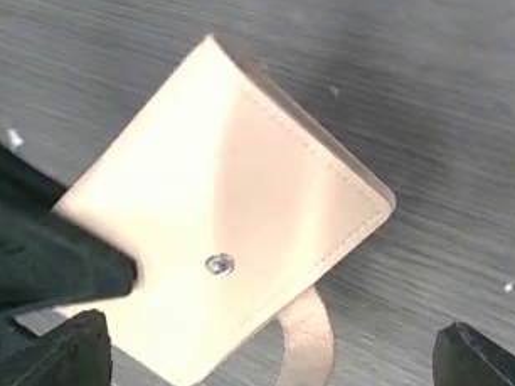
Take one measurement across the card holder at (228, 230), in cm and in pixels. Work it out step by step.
True size ≈ 9.0 cm
Edges: (113, 144), (334, 339)
Apparent size = √((334 − 113)² + (339 − 144)²) = 295 px
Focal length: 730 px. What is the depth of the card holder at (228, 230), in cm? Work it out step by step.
Distance from the camera = focal length × true size ÷ apparent size = 730 × 9.0 ÷ 295 = 22.3 cm
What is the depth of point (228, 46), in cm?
20.6
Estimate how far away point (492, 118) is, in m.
0.241
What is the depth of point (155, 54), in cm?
32.1
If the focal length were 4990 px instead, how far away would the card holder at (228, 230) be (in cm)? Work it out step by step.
Distance from the camera = focal length × true size ÷ apparent size = 4990 × 9.0 ÷ 295 = 152.2 cm
